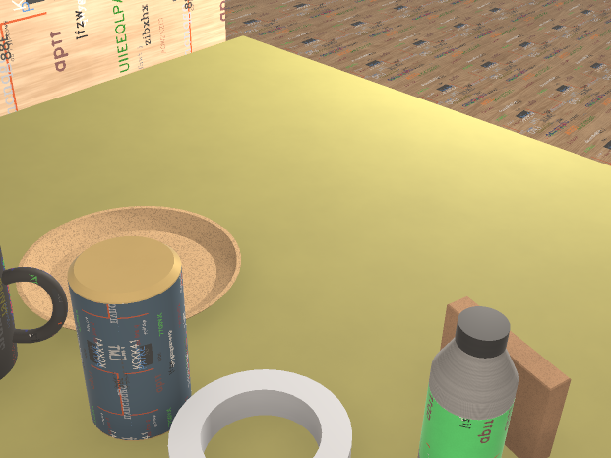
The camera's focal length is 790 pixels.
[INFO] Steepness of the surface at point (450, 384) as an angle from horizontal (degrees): 62 degrees
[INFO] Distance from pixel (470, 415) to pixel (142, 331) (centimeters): 19.8 cm
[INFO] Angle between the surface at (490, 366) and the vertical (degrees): 28 degrees
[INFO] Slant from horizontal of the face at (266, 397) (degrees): 90 degrees
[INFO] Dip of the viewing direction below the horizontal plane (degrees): 33 degrees
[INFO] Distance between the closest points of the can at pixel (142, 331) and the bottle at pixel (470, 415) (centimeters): 15.7 cm
